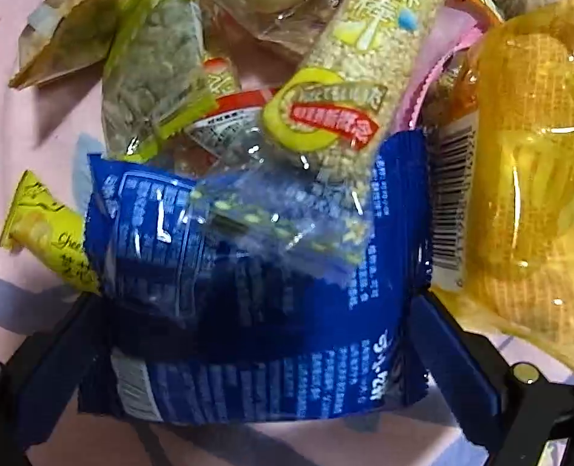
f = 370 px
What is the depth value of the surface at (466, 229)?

Approx. 3.7 inches

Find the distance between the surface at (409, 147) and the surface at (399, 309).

Approx. 1.8 inches

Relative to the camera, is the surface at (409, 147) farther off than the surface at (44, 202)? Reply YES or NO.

NO

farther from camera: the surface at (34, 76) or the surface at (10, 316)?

The surface at (10, 316)

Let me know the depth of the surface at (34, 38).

Approx. 4.0 inches

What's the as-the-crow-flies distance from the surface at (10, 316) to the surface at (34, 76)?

Approx. 4.3 inches

